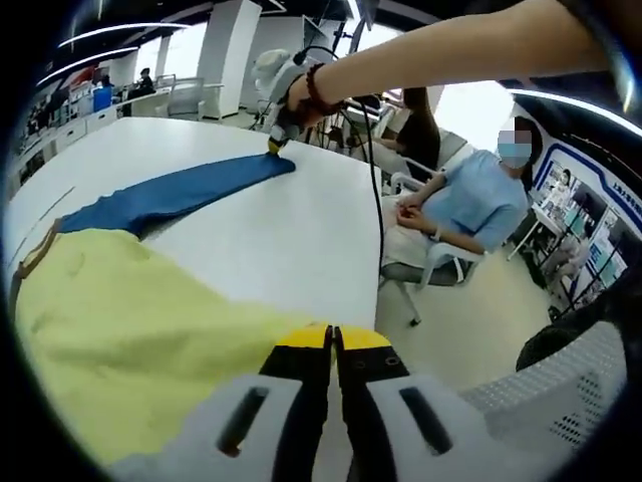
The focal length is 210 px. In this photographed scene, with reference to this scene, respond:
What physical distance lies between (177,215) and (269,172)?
16.8 cm

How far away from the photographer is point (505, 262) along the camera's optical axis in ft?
7.10

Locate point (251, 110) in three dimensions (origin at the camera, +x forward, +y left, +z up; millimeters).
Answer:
(2563, 1174, 1849)

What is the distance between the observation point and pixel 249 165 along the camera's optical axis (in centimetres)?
32.6

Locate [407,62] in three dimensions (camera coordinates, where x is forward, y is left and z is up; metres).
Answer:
(0.138, -0.071, 0.162)

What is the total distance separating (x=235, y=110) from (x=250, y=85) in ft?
2.63

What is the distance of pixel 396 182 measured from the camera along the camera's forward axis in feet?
3.52

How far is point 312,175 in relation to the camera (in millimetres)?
365

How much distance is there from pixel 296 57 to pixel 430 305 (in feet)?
4.92

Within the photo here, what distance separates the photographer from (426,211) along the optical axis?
0.84 m

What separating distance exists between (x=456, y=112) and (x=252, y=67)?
4.47 meters

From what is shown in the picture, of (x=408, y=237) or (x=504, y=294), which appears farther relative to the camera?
(x=504, y=294)

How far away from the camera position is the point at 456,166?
0.84 meters

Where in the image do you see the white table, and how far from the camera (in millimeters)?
[292, 231], 237 millimeters

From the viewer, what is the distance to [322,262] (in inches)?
8.45

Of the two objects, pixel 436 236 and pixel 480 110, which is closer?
pixel 436 236

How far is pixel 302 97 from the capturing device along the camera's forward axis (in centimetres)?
23.6

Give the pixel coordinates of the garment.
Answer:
(130, 331)
